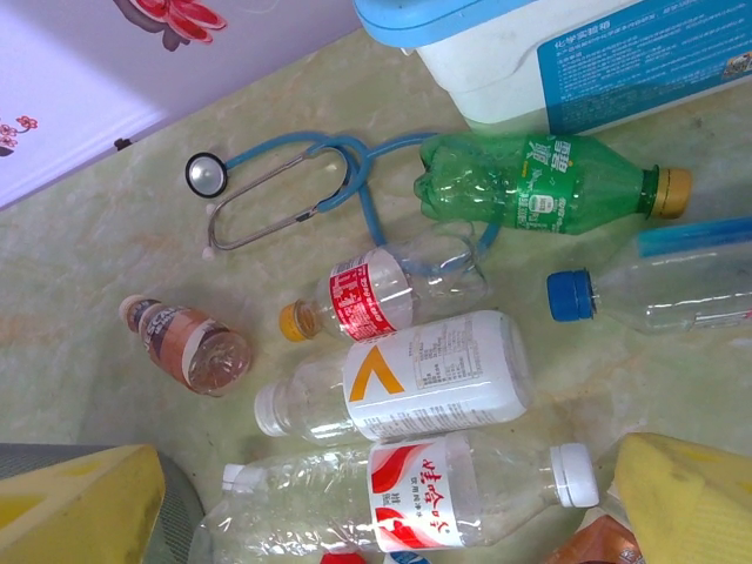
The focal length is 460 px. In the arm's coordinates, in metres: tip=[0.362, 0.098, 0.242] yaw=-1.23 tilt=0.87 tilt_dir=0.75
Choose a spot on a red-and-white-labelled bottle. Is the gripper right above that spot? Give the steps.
Red-and-white-labelled bottle: pixel (435, 494)
Where the gripper would land: (537, 449)
Gap right in the picture ≈ -0.051 m
Gap up in the picture ≈ -0.021 m
Picture right, in the arm's axes = (cos(yaw), sin(yaw)) = (cos(-1.23), sin(-1.23)) = (0.334, -0.942)
Picture up, in the arm's axes = (-sin(yaw), cos(yaw)) = (0.942, 0.334)
Move = gap right * picture right + gap up * picture up = -0.051 * (0.334, -0.942) + (-0.021) * (0.942, 0.334) = (-0.037, 0.041) m
Target = tip + move = (0.362, 0.098) + (-0.037, 0.041) = (0.325, 0.139) m
Distance to move = sqrt((-0.037)^2 + 0.041^2) = 0.055 m
Lined up (within 0.02 m)? 0.055 >= 0.02, so no
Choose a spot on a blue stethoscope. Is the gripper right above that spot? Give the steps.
Blue stethoscope: pixel (207, 175)
Where the gripper would land: (537, 449)
Gap right in the picture ≈ -0.286 m
Gap up in the picture ≈ 0.264 m
Picture right, in the arm's axes = (cos(yaw), sin(yaw)) = (cos(-1.23), sin(-1.23)) = (0.334, -0.942)
Picture up, in the arm's axes = (-sin(yaw), cos(yaw)) = (0.942, 0.334)
Move = gap right * picture right + gap up * picture up = -0.286 * (0.334, -0.942) + 0.264 * (0.942, 0.334) = (0.153, 0.358) m
Target = tip + move = (0.362, 0.098) + (0.153, 0.358) = (0.515, 0.456) m
Distance to move = sqrt(0.153^2 + 0.358^2) = 0.389 m
Lined up (within 0.02 m)? 0.389 >= 0.02, so no
